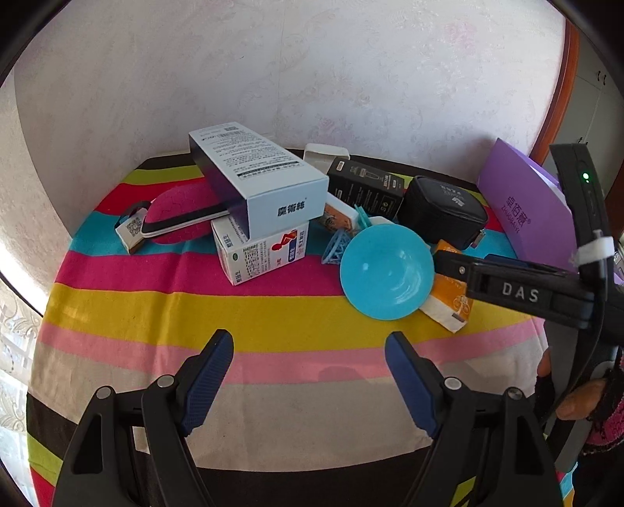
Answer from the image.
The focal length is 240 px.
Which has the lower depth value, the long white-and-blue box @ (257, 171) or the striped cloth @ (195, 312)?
The long white-and-blue box is nearer.

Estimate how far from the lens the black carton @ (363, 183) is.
Around 22.5 centimetres.

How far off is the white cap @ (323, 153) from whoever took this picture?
29.1 centimetres.

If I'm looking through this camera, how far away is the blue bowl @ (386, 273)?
Somewhere near 17.0 centimetres.

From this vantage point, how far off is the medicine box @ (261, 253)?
It's about 17.2 centimetres away.

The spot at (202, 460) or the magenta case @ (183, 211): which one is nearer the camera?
The spot at (202, 460) is closer.

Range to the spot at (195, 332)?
It's about 15.4 centimetres away.

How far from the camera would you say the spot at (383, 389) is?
About 14.4 centimetres.

